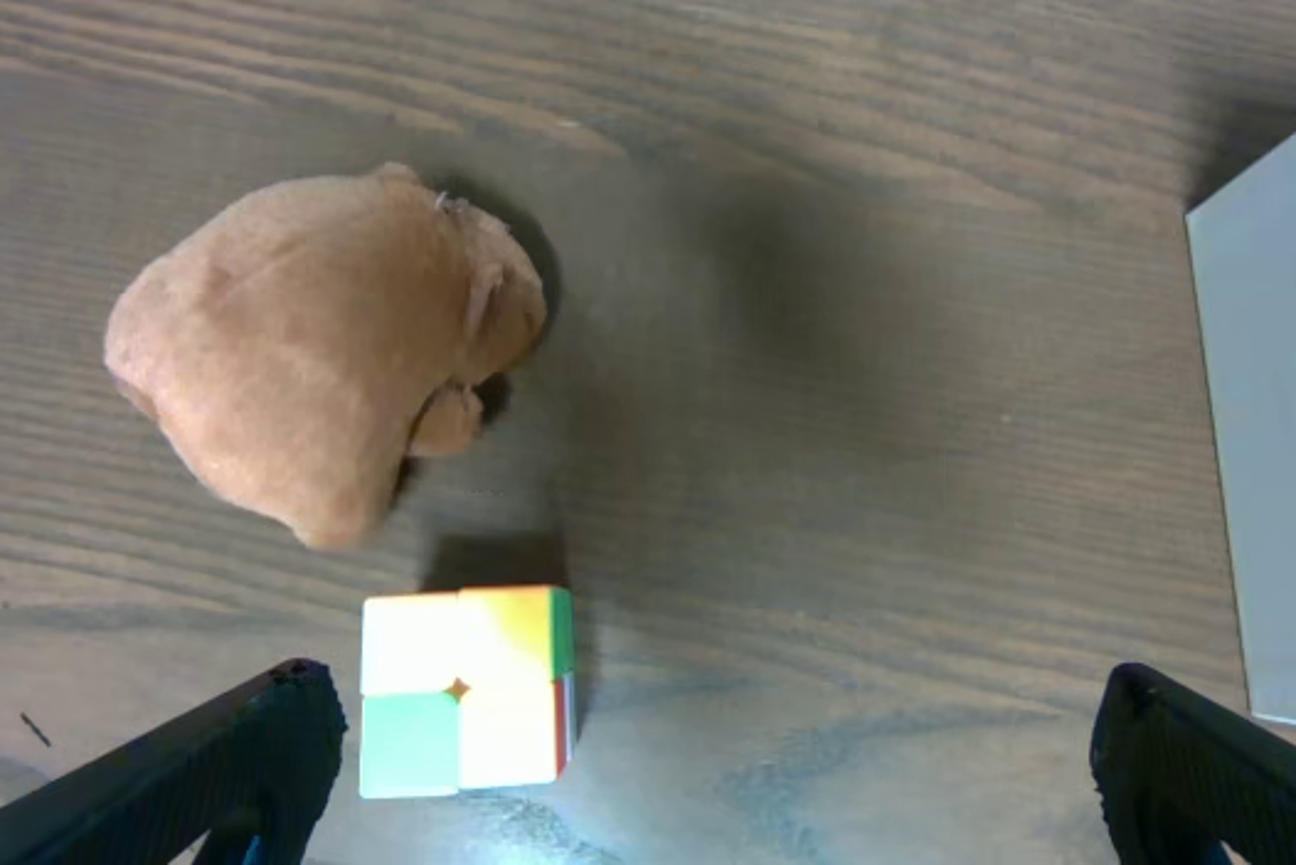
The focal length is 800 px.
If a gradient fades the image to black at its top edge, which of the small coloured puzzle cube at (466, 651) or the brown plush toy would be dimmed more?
the brown plush toy
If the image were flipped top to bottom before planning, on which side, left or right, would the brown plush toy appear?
left
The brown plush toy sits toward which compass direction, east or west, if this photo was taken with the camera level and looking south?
east
